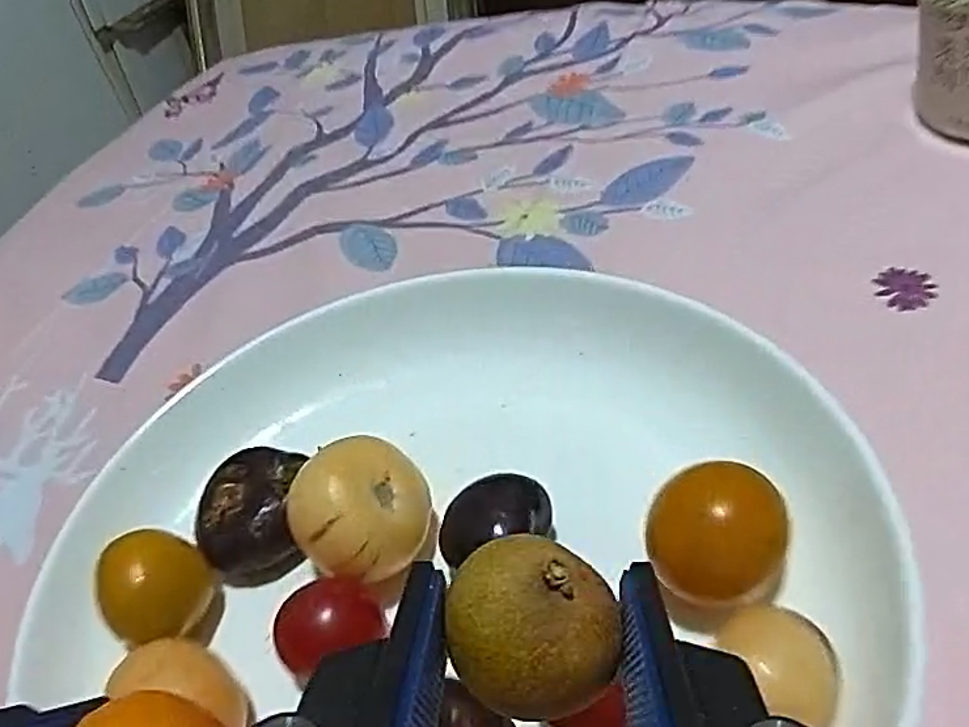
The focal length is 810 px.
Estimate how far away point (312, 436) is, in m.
0.280
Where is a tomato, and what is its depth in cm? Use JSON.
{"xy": [329, 616], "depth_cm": 20.0}
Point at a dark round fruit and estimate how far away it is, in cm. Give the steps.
Position in the image: (503, 504)
Edges: (440, 533), (547, 495)
Span in pixels = √((547 - 440)² + (533 - 495)²) = 114 px
True span ≈ 3.1 cm
Depth = focal length · true span / span in pixels = 810 · 3.1 / 114 = 22.0 cm
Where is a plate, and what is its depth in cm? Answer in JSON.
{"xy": [576, 380], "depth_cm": 27.0}
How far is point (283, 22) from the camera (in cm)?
135.9
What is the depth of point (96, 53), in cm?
131.4
